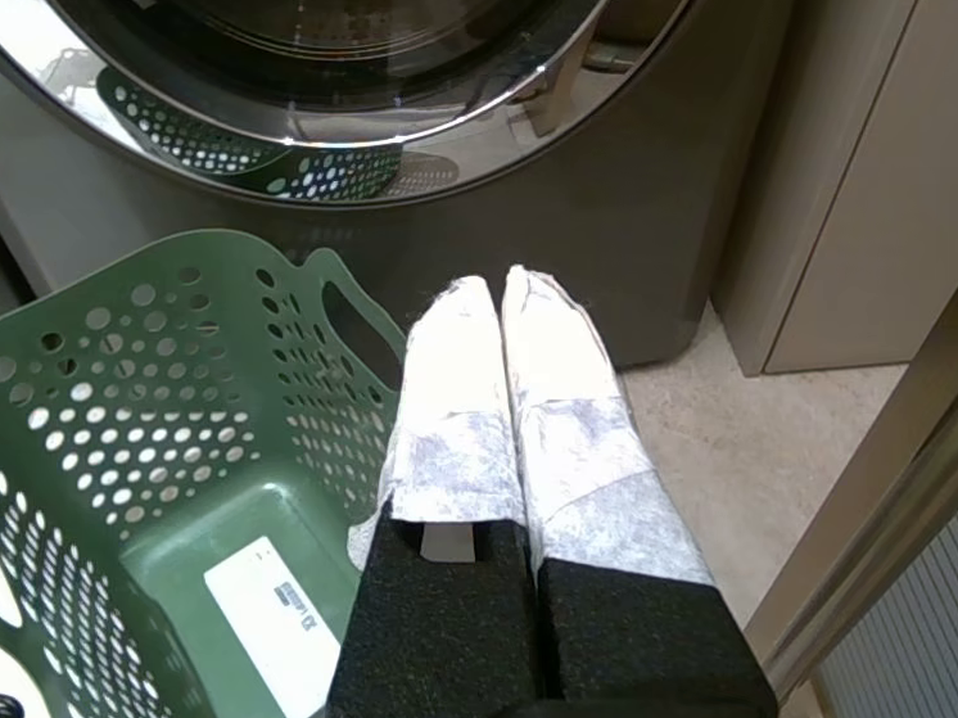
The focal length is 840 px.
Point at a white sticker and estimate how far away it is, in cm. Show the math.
Position in the image: (287, 637)
Opposite edges: (246, 650), (315, 609)
Size in pixels = √((315 - 246)² + (650 - 609)²) = 80 px
Actual size ≈ 6.7 cm
Depth = focal length × actual size / size in pixels = 840 × 6.7 / 80 = 70.3 cm
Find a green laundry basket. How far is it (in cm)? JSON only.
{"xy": [161, 412], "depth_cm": 72.2}
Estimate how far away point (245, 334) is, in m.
0.703
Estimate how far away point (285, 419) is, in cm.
76.9
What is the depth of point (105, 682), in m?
0.564
